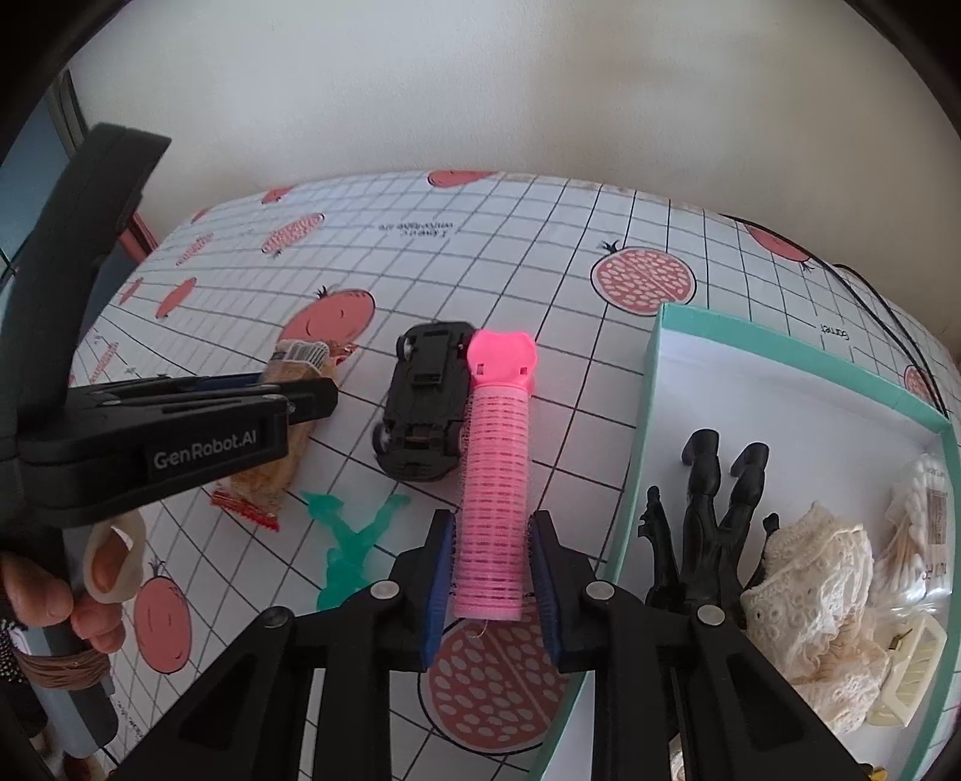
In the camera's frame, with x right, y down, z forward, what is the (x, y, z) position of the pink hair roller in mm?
(2, 33, 115)
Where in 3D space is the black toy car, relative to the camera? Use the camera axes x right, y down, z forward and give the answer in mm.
(-25, 3, 134)
